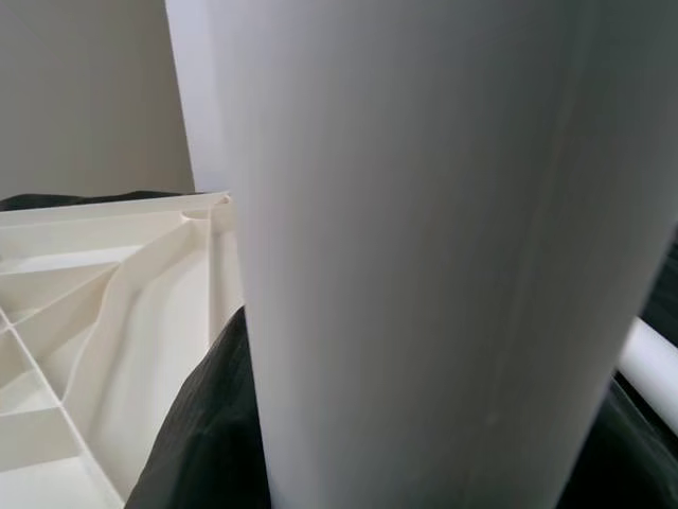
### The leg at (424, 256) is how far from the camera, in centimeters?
4.6

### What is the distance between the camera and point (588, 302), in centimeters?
5.0

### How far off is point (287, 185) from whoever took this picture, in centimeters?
4.9

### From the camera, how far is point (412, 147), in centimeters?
4.2

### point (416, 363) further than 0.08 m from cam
no

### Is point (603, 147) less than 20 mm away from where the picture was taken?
no

